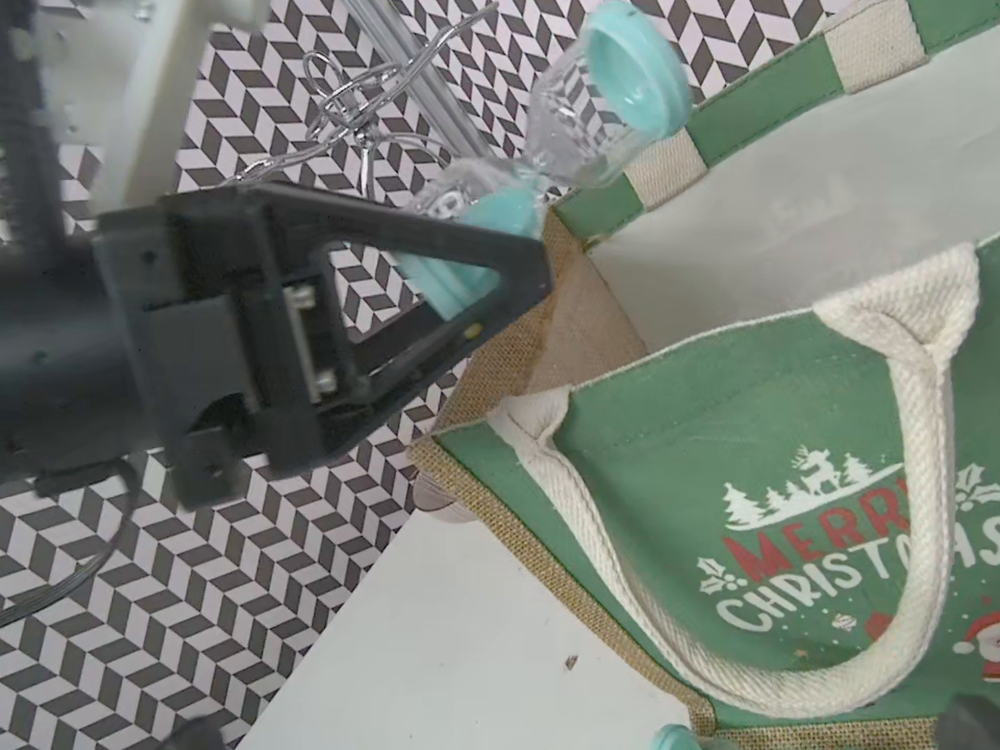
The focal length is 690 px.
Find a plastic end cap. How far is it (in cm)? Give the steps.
Pixel: (630, 58)
Opposite edges: (601, 96), (670, 43)
Size in pixels = √((670 − 601)² + (96 − 43)²) = 87 px
Actual size ≈ 2.4 cm
Depth = focal length × actual size ÷ size in pixels = 690 × 2.4 ÷ 87 = 19.0 cm
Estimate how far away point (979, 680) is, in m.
0.281
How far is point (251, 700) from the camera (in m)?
0.721
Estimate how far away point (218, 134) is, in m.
0.678
